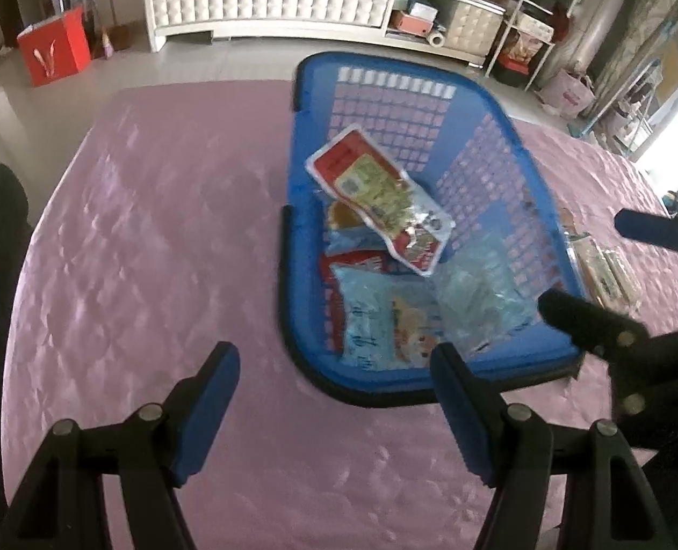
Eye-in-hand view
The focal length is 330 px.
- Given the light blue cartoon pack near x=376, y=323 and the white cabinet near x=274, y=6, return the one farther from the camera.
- The white cabinet is further.
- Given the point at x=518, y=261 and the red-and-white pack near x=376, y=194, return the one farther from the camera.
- The red-and-white pack near x=376, y=194 is further.
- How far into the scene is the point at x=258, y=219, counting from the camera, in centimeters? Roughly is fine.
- I'd say 29 cm.
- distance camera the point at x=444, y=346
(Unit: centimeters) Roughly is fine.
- The point at x=444, y=346 sits about 11 cm away.
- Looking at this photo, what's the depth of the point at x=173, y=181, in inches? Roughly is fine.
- Somewhere near 12 in.
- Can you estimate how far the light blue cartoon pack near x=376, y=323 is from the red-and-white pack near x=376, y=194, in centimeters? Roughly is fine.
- 12 cm
